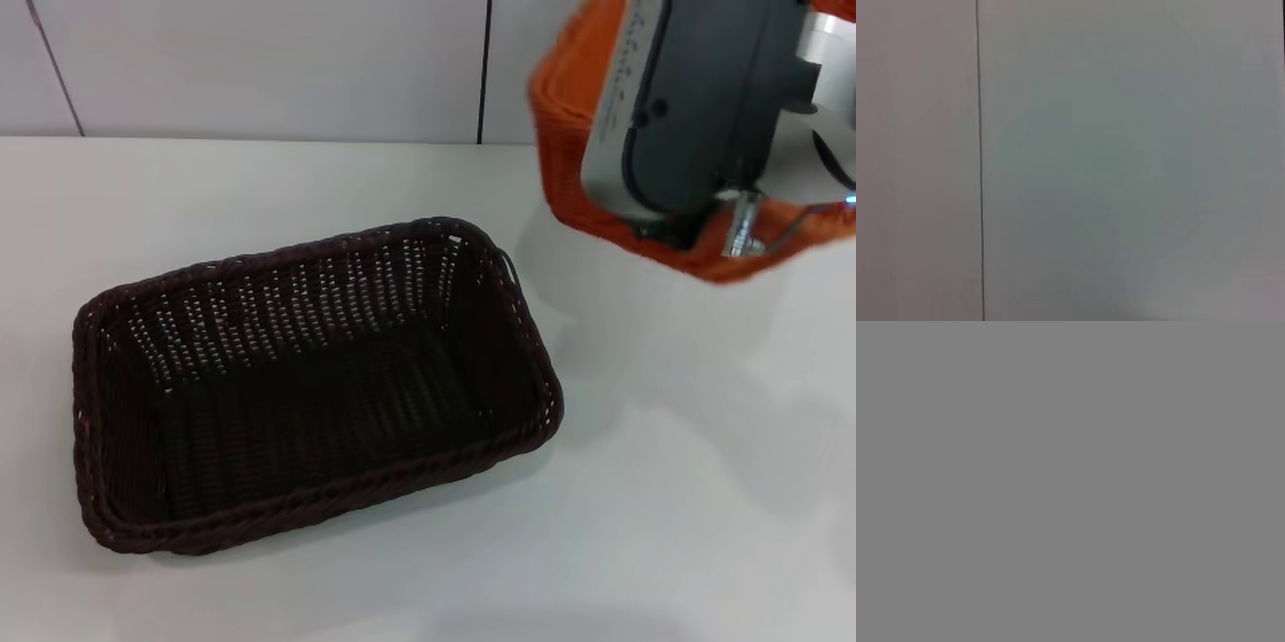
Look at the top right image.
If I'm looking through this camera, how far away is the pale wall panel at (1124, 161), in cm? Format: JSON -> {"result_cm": 52.4}
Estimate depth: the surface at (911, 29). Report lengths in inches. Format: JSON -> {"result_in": 25.5}
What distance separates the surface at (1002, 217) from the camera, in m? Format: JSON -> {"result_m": 0.599}
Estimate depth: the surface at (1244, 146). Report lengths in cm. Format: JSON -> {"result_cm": 46.7}
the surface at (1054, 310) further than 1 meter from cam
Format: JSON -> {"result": false}
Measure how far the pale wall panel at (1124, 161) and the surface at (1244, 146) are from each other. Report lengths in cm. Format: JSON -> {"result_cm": 14.0}
